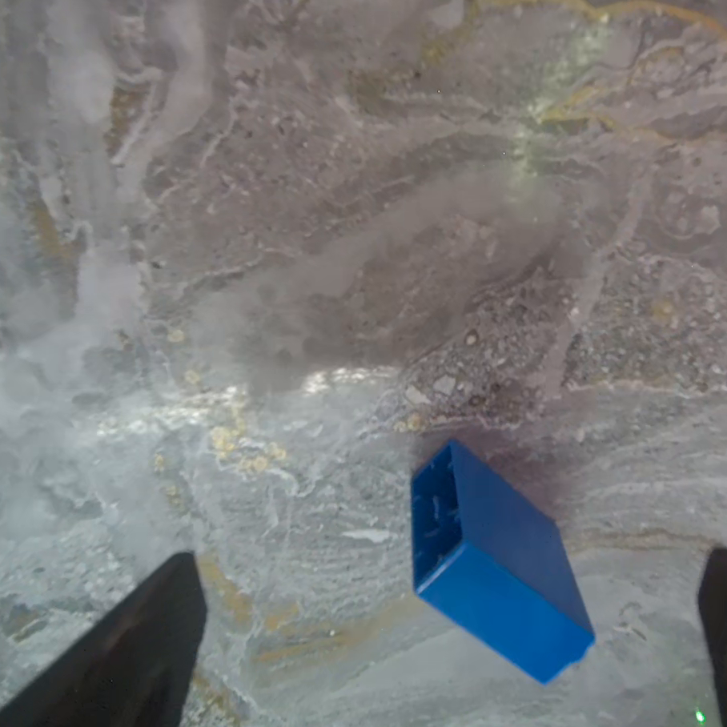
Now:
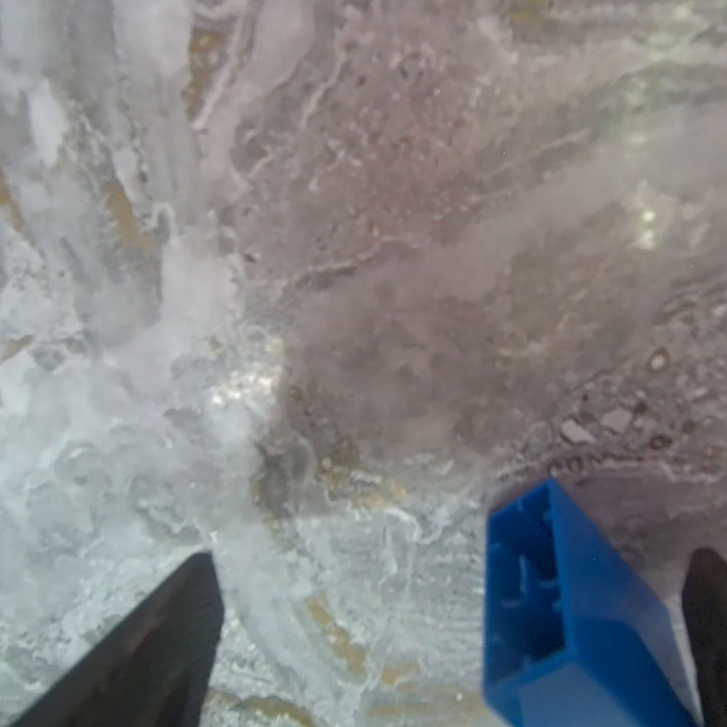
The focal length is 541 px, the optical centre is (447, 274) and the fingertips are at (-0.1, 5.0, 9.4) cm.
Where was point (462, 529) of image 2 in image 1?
[331, 482]
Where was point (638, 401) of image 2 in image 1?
[459, 370]
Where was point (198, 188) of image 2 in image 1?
[113, 209]
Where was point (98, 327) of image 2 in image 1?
[15, 324]
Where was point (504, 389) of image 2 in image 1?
[360, 365]
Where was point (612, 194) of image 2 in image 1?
[432, 220]
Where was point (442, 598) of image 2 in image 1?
[316, 544]
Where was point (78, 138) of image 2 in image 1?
[8, 167]
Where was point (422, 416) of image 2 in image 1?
[297, 390]
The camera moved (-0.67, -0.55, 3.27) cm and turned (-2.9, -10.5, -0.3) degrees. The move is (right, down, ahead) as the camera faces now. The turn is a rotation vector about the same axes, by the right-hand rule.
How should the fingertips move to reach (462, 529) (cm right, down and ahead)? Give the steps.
Match in image 1: (331, 482)
Lens distortion: small
With the camera's turn undone = (331, 482) rotated by (2.9, 10.5, 0.3) degrees = (432, 447)
Parallax in y = 447 - 529 = -82 px
Pixels from centre = 447 - 274 = 173 px
Depth = (focal length * move down - pixels from centre * move ahead) / parallax = (541 * (-0.55) - 173 * 3.27) / (-82) = (-297.55 - 565.71) / (-82) = -863.26 / (-82) = 10.5 cm
Right of the camera: about 0.3 cm
Down from the camera: about 4.6 cm
From the fingertips = (right, down, depth) - fingertips = (0.3, 4.6, 10.5) - (-0.1, 5.0, 9.4) = (0.4, -0.4, 1.1) cm
Between the fingers? maybe
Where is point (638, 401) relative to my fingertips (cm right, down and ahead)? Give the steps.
Match in image 1: (459, 370)
Lens distortion: small
With the camera's turn undone = (459, 370) rotated by (2.9, 10.5, 0.3) degrees = (559, 344)
Parallax in x = 559 - 638 = -79 px
Pixels from centre = 559 - 447 = 112 px
Depth = (focal length * move right - pixels from centre * move ahead) / parallax = (541 * (-0.67) - 112 * 3.27) / (-79) = (-362.47 - 366.24) / (-79) = -728.71 / (-79) = 9.2 cm
Right of the camera: about 3.3 cm
Down from the camera: about 2.0 cm
From the fingertips = (right, down, depth) - fingertips = (3.3, 2.0, 9.2) - (-0.1, 5.0, 9.4) = (3.4, -3.0, -0.2) cm
Between the fingers? no
